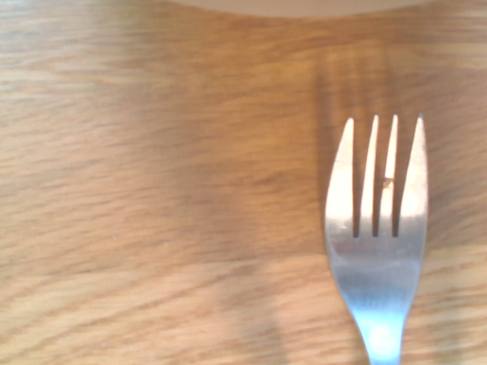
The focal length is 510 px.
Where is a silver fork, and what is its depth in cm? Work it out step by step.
Location: (376, 264)
Endpoints: (326, 239), (424, 239)
Span in the image = 424 - 326 = 98 px
Actual span ≈ 2.7 cm
Distance from the camera = focal length · actual span / span in the image = 510 · 2.7 / 98 = 14.1 cm
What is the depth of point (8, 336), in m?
0.14
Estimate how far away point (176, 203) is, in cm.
14.0
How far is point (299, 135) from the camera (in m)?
0.14
